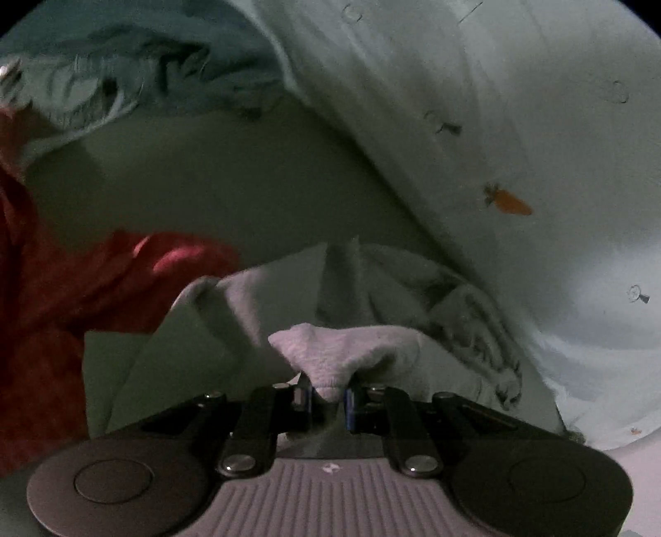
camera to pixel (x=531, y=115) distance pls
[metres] 0.271 metres or so.
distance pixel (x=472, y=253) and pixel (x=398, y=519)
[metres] 0.456 metres
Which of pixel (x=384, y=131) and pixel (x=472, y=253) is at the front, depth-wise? The closer one is pixel (x=384, y=131).
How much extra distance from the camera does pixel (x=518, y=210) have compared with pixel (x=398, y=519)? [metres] It's 0.313 metres deeper.
